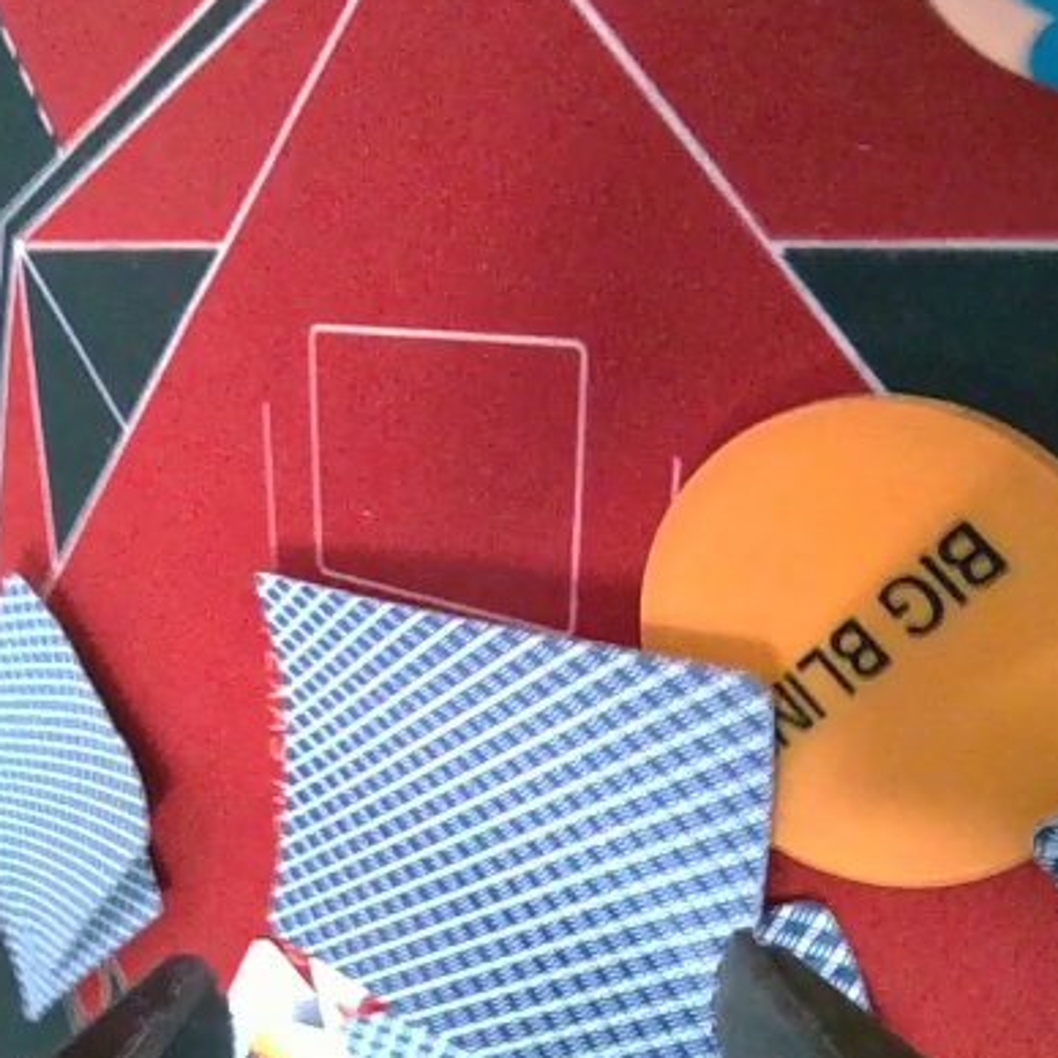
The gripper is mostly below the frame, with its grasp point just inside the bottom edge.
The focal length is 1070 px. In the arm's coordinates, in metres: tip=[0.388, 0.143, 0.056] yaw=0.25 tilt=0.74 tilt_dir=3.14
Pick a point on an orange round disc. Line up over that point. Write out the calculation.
Orange round disc: pixel (898, 642)
Where the gripper would land: (692, 859)
Offset right in the picture ≈ 0.020 m
Offset up in the picture ≈ 0.030 m
Picture right, in the arm's axes = (cos(yaw), sin(yaw)) = (cos(0.25), sin(0.25)) = (0.969, 0.247)
Picture up, in the arm's axes = (-sin(yaw), cos(yaw)) = (-0.247, 0.969)
Move = offset right × picture right + offset up × picture up = 0.020 × (0.969, 0.247) + 0.030 × (-0.247, 0.969) = (0.012, 0.034) m
Goal = tip + move = (0.388, 0.143) + (0.012, 0.034) = (0.400, 0.177) m
Distance to move = √(0.012² + 0.034²) = 0.036 m
Lined up before the move (within 0.02 m)? 0.036 ≥ 0.02, so no
